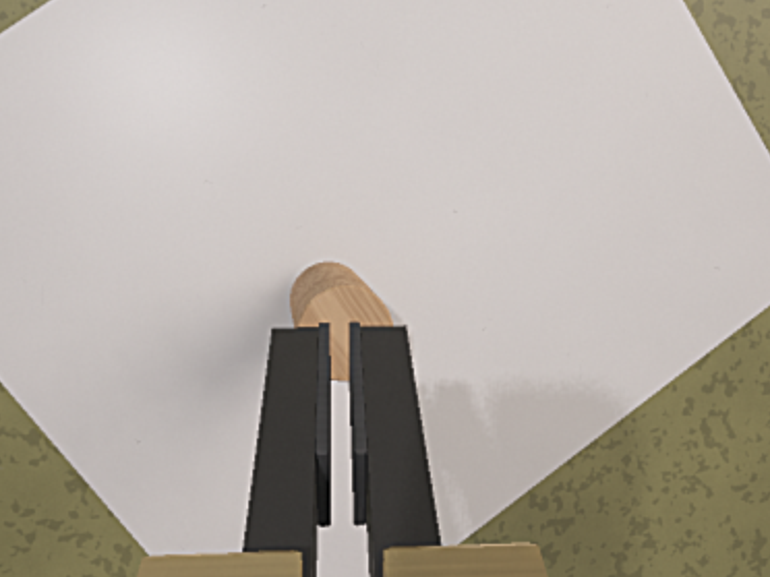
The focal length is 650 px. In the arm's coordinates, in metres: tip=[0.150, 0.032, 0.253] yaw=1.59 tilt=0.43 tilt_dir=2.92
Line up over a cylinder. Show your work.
Cylinder: at (336, 307)
Where the gripper would land: (296, 253)
Offset right in the picture ~ 0.011 m
Offset up in the picture ~ -0.012 m
Picture right, in the arm's axes = (cos(yaw), sin(yaw)) = (cos(1.59), sin(1.59)) = (-0.019, 1.000)
Picture up, in the arm's axes = (-sin(yaw), cos(yaw)) = (-1.000, -0.019)
Move = offset right * picture right + offset up * picture up = 0.011 * (-0.019, 1.000) + (-0.012) * (-1.000, -0.019) = (0.012, 0.011) m
Goal = tip + move = (0.150, 0.032) + (0.012, 0.011) = (0.162, 0.043) m
Length of the move = sqrt(0.012**2 + 0.011**2) = 0.016 m
Lined up to begin with (within 0.02 m)? 0.016 < 0.02, so yes
